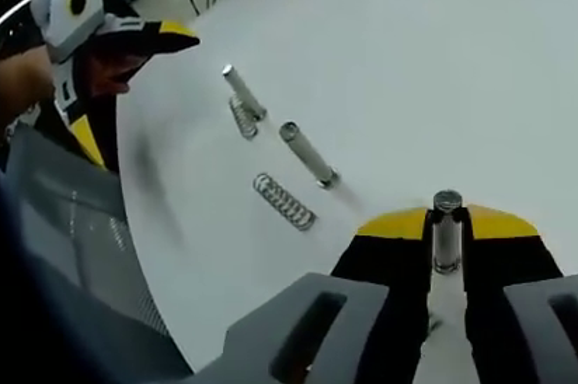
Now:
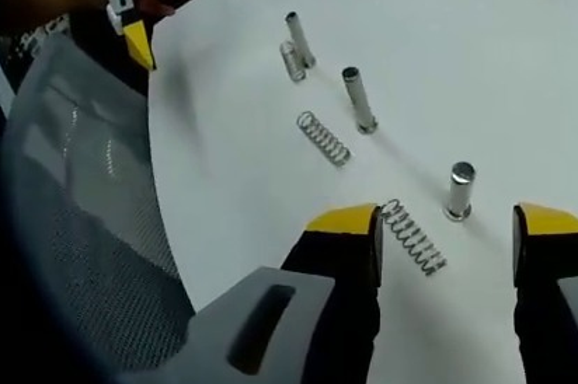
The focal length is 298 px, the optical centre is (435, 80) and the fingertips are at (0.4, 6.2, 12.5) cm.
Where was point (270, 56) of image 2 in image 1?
[222, 115]
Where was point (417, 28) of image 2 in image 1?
[369, 53]
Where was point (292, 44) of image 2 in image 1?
[239, 97]
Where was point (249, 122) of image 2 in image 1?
[211, 193]
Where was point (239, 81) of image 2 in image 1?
[198, 149]
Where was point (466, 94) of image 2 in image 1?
[432, 119]
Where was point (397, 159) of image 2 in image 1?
[365, 211]
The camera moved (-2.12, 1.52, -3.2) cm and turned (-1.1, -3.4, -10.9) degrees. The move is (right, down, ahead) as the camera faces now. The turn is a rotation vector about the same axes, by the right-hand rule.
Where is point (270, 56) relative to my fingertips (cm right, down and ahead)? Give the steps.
In image 1: (222, 115)
Lens distortion: too large to triangulate
Depth ≈ 28.8 cm
Right of the camera ≈ -18.0 cm
Down from the camera ≈ -2.6 cm
From the fingertips = (right, down, depth) - fingertips = (-18.0, -2.6, 28.8) - (0.4, 6.2, 12.5) = (-18.4, -8.8, 16.3) cm
Between the fingers? no
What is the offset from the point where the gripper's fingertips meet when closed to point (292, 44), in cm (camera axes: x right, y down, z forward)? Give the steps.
In image 1: (239, 97)
Lens distortion: too large to triangulate
Depth ≈ 29.2 cm
Right of the camera ≈ -15.4 cm
Down from the camera ≈ -3.9 cm
From the fingertips = (right, down, depth) - fingertips = (-15.4, -3.9, 29.2) - (0.4, 6.2, 12.5) = (-15.8, -10.1, 16.7) cm
Between the fingers? no
